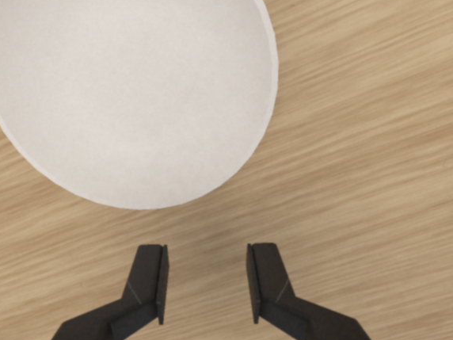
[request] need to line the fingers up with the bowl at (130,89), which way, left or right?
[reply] The answer is left.
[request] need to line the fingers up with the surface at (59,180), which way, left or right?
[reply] The answer is left.
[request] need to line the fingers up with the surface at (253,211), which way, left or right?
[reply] The answer is right.
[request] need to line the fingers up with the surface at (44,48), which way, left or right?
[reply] The answer is left.
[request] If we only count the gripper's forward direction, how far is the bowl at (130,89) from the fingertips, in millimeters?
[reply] The bowl at (130,89) is 94 millimeters ahead.
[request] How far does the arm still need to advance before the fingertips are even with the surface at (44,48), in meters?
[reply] Estimated 0.091 meters.
